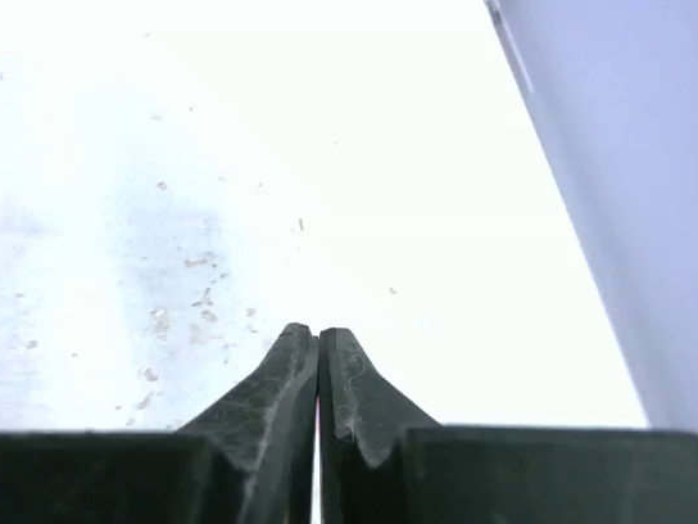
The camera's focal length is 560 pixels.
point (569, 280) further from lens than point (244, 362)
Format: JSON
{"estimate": true}
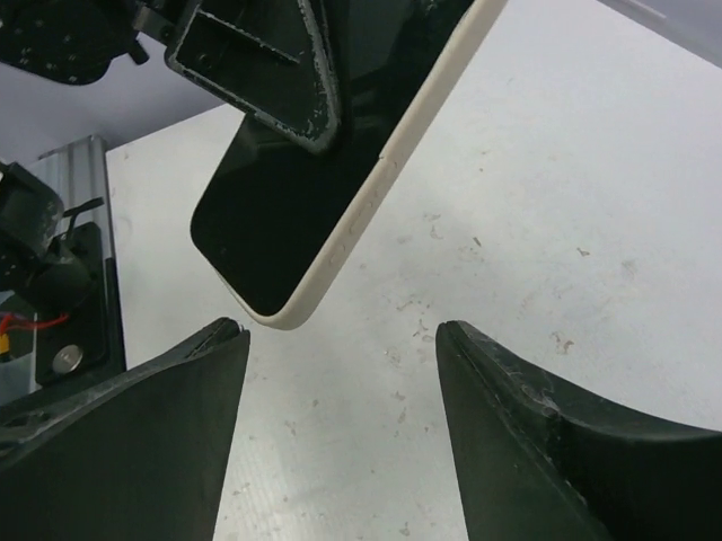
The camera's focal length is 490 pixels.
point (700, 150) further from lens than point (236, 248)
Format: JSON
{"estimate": true}
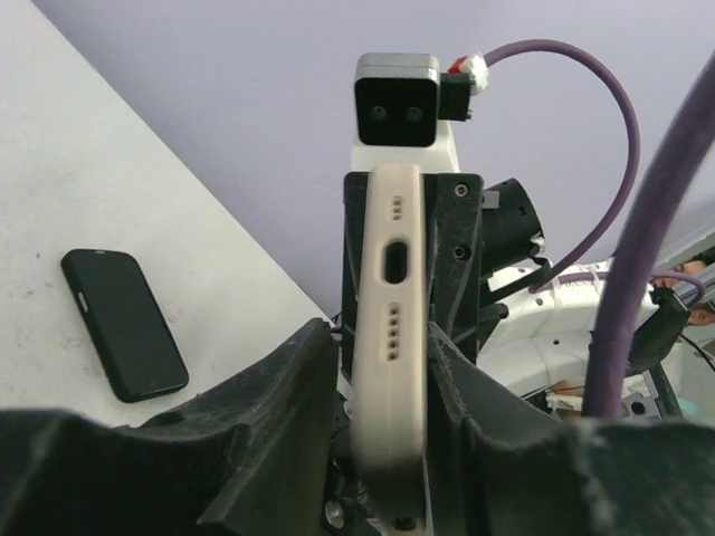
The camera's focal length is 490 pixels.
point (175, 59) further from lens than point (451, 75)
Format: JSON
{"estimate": true}
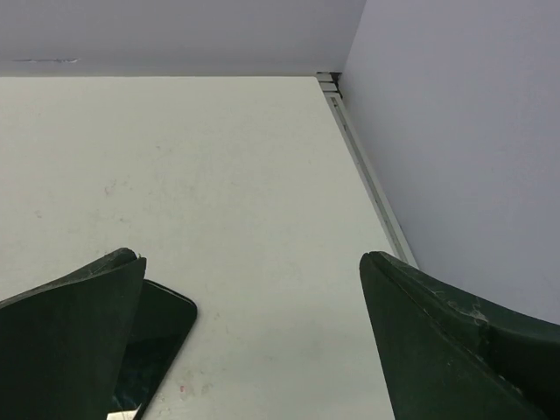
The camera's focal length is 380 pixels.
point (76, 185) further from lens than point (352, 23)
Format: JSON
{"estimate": false}
